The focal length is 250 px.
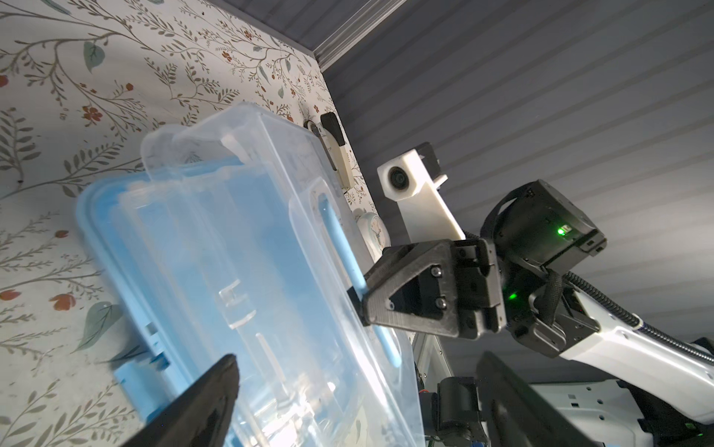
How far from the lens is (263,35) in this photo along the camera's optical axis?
1.582ft

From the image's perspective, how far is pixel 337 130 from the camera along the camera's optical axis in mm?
501

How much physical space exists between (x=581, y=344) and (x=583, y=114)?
475mm

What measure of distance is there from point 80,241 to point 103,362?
0.286 ft

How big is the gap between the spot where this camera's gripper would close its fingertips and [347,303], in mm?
52

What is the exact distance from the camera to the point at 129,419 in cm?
18.6

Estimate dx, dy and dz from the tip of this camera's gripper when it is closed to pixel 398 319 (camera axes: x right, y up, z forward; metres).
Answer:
(0.028, -0.008, 0.070)

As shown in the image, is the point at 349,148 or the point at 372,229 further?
the point at 349,148

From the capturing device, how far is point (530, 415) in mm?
67

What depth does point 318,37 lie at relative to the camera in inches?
25.45

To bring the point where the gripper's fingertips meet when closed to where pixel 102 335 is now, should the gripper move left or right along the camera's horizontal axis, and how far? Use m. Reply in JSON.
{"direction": "left", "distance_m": 0.190}

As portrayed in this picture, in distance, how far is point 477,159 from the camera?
2.008 ft

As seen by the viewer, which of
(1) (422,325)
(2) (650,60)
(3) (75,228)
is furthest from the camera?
(2) (650,60)

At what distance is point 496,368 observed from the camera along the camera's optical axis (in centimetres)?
8.3

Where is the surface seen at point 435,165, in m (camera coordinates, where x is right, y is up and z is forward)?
(0.066, 0.046, 0.212)

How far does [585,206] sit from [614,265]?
13.7 centimetres

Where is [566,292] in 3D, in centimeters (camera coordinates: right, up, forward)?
(22.8, -7.0, 27.3)

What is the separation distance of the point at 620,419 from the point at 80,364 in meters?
0.561

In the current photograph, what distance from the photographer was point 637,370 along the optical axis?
0.267 meters

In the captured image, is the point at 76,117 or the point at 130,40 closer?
the point at 76,117

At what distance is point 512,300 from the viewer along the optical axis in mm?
256

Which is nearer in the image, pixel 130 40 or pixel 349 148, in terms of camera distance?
pixel 130 40

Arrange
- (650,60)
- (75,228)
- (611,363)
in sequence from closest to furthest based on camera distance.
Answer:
(75,228)
(611,363)
(650,60)

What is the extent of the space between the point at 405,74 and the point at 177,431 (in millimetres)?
720

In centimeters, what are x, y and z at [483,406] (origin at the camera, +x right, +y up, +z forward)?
(4.5, -6.2, 9.0)

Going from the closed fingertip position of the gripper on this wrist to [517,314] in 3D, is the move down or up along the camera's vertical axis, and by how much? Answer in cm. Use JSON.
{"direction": "down", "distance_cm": 3.3}

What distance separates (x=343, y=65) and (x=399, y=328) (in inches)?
28.20
